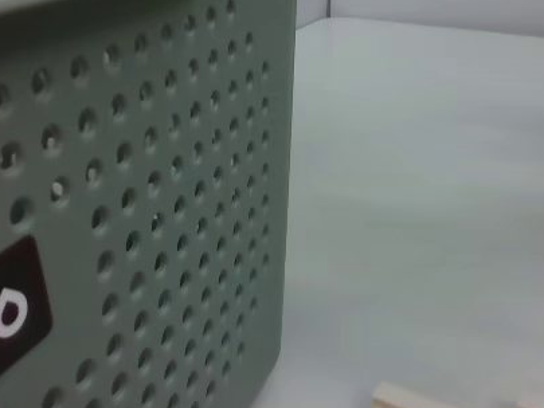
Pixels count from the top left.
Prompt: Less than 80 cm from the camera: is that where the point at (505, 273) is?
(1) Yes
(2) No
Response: (1) Yes

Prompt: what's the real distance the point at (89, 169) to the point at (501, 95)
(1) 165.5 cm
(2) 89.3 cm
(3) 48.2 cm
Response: (3) 48.2 cm

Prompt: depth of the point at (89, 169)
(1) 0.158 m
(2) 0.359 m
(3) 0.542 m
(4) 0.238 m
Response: (1) 0.158 m

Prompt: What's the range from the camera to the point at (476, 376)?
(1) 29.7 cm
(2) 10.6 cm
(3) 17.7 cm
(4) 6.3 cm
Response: (1) 29.7 cm

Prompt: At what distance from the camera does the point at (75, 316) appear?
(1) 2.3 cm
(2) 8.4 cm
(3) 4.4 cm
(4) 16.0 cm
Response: (4) 16.0 cm

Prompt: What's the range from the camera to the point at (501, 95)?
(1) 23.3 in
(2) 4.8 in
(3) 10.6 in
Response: (1) 23.3 in

